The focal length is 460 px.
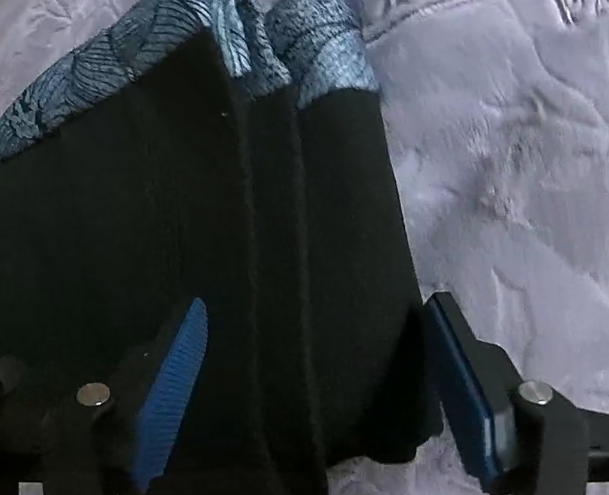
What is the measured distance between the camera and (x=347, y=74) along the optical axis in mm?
143

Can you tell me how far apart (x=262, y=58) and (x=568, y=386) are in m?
0.146

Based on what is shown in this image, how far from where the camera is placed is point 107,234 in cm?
17.0

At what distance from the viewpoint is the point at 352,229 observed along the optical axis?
13.5 cm

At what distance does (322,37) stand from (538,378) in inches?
5.20

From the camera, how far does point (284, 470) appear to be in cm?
13.2

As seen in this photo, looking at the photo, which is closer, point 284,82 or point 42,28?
point 284,82

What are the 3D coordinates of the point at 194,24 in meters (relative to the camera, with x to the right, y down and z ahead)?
(-0.038, -0.075, 0.141)

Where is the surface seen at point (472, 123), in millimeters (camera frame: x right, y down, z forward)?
(55, -40, 140)

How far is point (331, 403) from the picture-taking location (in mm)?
131

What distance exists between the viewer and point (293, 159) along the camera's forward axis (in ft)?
0.457

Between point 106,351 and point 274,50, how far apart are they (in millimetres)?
133

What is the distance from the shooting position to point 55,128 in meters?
0.186

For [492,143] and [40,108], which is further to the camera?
[40,108]

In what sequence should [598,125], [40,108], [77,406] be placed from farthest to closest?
1. [40,108]
2. [598,125]
3. [77,406]

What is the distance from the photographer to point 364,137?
139mm

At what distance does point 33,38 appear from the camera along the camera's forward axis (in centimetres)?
26.5

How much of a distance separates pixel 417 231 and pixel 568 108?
6.5 cm

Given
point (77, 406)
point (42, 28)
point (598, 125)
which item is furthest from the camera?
point (42, 28)

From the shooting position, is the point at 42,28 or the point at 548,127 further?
the point at 42,28

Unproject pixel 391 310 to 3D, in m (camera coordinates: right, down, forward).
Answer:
(0.024, 0.018, 0.130)

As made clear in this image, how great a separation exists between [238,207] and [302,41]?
0.060 m

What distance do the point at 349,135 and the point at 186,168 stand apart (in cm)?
5.5
